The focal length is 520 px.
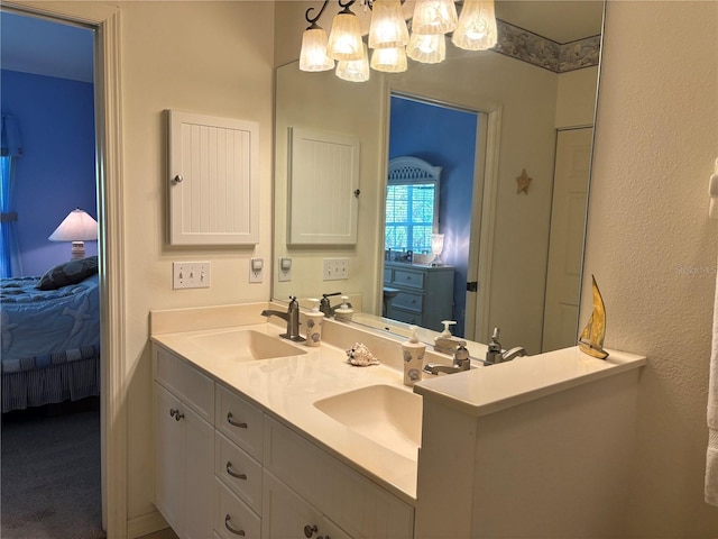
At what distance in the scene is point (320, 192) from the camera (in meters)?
2.34

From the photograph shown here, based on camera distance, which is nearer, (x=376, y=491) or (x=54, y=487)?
(x=376, y=491)

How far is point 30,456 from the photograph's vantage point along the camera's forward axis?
285cm

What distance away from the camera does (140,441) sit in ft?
7.25

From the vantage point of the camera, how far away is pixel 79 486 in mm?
2553

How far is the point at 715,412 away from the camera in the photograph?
95 cm

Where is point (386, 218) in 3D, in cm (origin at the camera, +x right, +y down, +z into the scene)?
(10, -19, 198)

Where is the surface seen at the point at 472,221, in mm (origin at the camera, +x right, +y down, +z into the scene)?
(361, -151, 1659)

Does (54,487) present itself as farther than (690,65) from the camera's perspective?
Yes

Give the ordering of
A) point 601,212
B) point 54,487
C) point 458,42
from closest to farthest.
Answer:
point 601,212 < point 458,42 < point 54,487

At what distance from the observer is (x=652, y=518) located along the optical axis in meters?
1.20

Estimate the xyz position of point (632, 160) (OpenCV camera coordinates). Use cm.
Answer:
(64, -26, 123)

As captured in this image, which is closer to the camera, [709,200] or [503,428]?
[503,428]

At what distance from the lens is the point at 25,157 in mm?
5004

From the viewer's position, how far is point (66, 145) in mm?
5207

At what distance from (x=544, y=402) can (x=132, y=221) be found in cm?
170

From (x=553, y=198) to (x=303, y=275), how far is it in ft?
4.20

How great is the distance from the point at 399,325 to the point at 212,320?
889 mm

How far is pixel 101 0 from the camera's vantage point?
1940 mm

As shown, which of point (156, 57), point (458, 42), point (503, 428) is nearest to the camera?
point (503, 428)

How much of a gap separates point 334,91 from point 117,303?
4.10 ft

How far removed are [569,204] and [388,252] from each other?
75 centimetres

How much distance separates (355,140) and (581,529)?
158 cm
